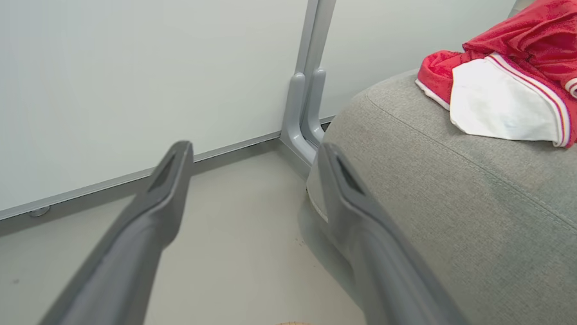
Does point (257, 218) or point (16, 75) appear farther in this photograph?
point (257, 218)

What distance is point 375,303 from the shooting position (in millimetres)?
71

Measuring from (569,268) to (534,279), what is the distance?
0.105 feet

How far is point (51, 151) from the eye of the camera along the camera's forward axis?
18.21 inches

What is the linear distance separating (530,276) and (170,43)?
0.552 meters

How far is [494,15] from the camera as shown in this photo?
45.32 inches

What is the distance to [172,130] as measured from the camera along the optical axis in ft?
1.941

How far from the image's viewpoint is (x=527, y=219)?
346 mm

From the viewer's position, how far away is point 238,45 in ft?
1.878

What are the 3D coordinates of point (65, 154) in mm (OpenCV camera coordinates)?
(-376, -11, 481)

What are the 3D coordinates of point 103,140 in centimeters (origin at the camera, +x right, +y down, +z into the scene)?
(-32.5, -3.7, 51.1)

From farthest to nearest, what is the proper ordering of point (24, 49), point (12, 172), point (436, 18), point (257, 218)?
point (436, 18), point (257, 218), point (12, 172), point (24, 49)

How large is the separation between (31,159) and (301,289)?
0.504 m

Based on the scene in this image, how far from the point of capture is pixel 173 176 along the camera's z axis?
8.2cm

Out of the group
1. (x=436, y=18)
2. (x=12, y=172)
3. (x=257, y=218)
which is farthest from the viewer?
(x=436, y=18)

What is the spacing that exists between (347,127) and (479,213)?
7.83 inches

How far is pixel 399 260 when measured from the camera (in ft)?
0.231

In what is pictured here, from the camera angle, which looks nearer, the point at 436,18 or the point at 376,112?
the point at 376,112

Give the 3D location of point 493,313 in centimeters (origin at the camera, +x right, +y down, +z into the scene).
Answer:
(22.2, 16.3, 37.5)

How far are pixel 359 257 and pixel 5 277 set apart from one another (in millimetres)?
643

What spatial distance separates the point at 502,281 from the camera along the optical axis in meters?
0.360

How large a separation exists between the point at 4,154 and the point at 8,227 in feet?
0.666

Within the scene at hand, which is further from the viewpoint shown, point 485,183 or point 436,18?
point 436,18
